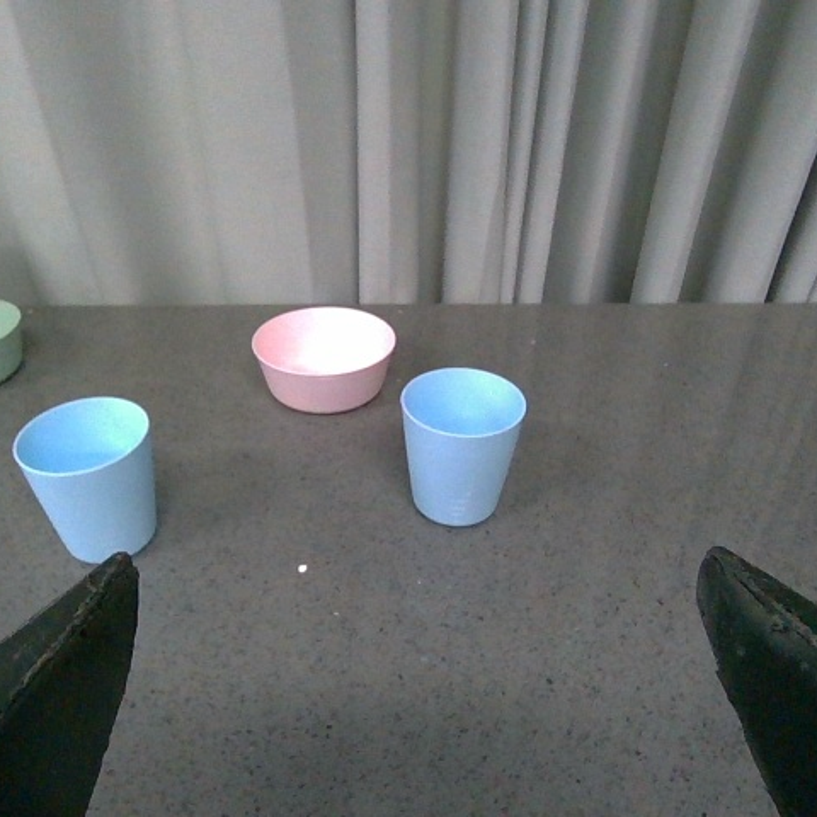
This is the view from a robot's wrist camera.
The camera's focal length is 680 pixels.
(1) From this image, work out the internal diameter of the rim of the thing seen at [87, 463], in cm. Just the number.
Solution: 7.0
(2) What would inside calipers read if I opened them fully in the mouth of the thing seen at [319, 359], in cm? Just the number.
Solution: 11.2
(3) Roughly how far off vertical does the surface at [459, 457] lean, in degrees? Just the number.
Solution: 10
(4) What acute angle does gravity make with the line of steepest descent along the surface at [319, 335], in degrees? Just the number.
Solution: 30
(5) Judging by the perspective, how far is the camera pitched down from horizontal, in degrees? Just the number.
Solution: 33
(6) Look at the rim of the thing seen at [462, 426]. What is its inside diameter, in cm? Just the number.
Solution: 7.1
